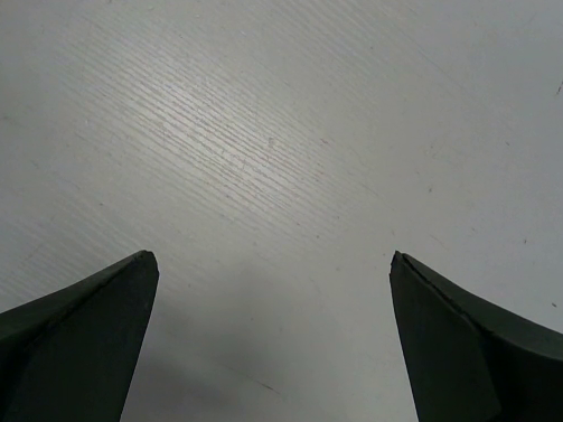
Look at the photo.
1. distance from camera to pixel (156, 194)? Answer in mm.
Pixel (156, 194) sits about 243 mm away.
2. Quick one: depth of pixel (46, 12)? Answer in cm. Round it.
23 cm, roughly.
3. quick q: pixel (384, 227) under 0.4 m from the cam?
yep
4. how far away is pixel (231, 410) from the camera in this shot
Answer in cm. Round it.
Approximately 25 cm.
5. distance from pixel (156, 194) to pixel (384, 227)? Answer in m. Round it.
roughly 0.14 m
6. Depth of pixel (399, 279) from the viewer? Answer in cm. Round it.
Depth: 14 cm.
